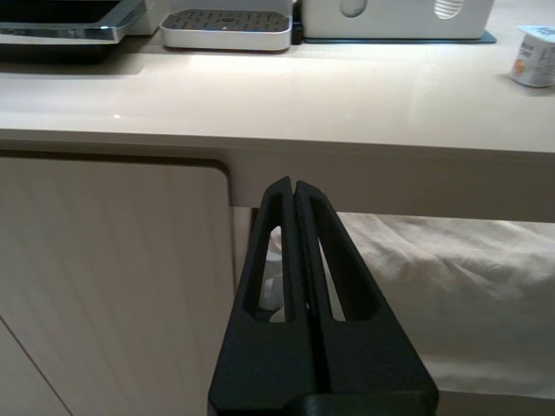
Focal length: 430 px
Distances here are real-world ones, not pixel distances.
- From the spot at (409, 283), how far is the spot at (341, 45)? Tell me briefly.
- About 42.5 cm.
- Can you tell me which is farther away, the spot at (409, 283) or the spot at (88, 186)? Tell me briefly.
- Probably the spot at (409, 283).
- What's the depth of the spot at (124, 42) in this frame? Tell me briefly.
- 63.8 cm from the camera.
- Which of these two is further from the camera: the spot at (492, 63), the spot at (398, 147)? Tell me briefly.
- The spot at (492, 63), I'd say.
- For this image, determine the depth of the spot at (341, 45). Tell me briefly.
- Roughly 64.3 cm from the viewpoint.
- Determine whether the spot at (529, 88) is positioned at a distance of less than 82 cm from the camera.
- Yep.
